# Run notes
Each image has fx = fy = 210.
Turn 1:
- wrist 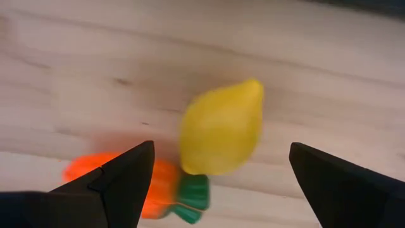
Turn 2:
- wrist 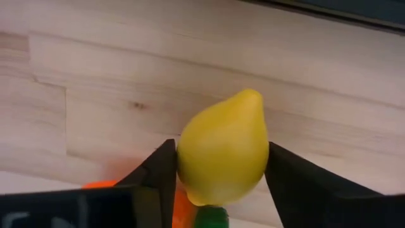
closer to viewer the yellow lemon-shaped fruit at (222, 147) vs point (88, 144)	The yellow lemon-shaped fruit at (222, 147)
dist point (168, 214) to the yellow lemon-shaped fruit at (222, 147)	1.4 in
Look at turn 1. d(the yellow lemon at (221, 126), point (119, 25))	3.3 in
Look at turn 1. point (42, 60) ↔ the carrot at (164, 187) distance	4.3 in
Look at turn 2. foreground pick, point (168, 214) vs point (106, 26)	Point (168, 214)
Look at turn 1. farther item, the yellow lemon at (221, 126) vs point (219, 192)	Point (219, 192)
